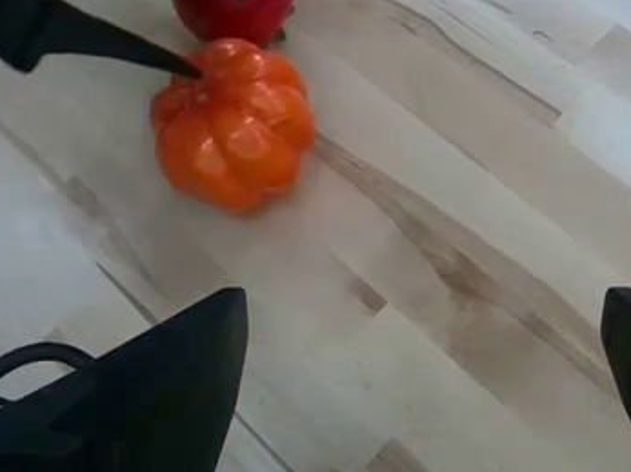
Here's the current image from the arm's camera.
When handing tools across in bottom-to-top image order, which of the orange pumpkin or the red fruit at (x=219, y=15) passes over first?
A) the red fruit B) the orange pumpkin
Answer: B) the orange pumpkin
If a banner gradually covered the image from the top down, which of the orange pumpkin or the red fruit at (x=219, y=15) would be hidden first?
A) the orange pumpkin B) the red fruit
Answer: B) the red fruit
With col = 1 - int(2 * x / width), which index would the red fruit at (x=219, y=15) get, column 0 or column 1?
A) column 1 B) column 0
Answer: A) column 1
